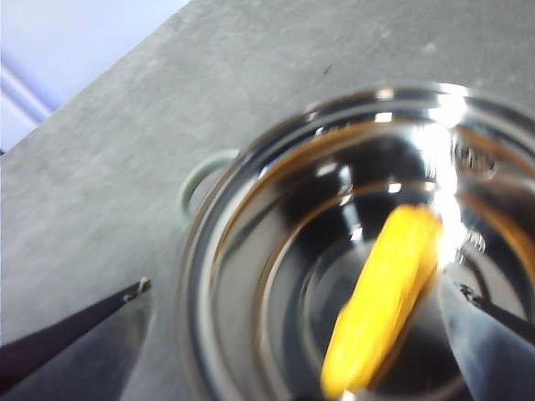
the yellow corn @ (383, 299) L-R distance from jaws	Right 5 cm.
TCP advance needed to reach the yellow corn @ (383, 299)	10 cm.
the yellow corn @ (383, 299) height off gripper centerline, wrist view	Down 7 cm.
